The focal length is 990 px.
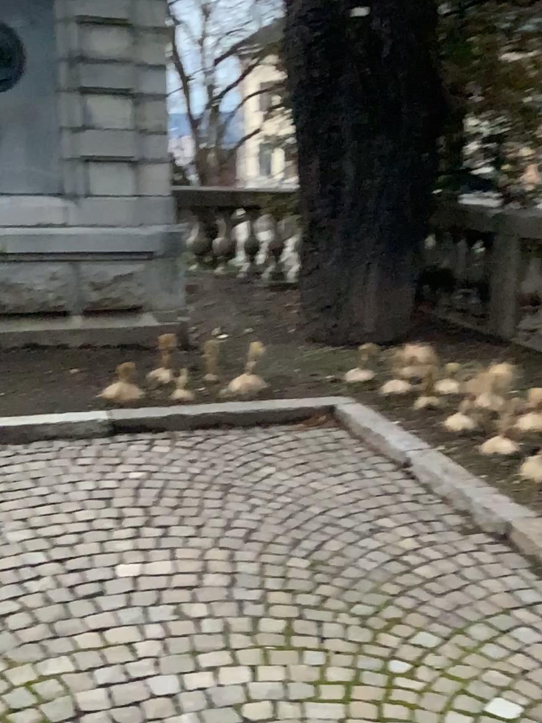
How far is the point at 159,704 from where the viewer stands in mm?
2625

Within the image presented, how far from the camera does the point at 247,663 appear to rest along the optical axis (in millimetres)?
2850

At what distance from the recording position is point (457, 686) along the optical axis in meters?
2.76

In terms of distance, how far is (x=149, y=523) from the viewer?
386 centimetres

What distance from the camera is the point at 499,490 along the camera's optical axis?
4123 millimetres

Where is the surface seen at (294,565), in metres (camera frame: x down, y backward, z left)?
(0.73, -3.52, -0.08)

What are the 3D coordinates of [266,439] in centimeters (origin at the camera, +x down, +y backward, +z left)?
(39, -494, 2)

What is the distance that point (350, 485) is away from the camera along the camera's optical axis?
4318 millimetres

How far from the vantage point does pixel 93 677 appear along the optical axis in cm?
275

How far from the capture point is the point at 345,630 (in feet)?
10.1

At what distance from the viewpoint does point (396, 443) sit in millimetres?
4711
